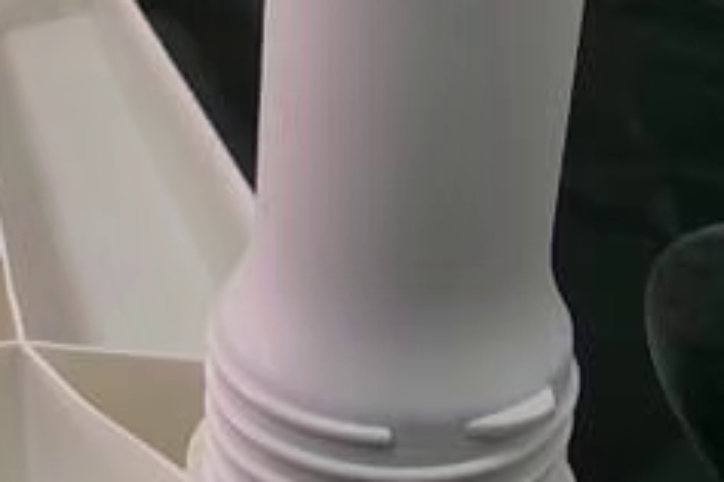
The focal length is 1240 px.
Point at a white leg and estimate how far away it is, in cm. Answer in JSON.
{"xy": [391, 345], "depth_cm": 15.3}
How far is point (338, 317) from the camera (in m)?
0.154
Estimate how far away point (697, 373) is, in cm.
9.4
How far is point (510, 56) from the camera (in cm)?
14.0
